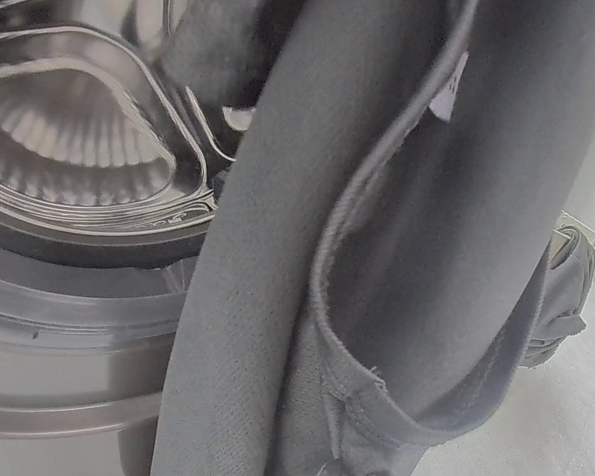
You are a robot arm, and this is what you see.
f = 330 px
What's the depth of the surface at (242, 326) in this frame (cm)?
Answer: 8.1 cm
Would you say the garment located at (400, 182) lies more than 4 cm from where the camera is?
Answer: yes
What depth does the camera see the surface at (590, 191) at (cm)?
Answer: 160.1 cm
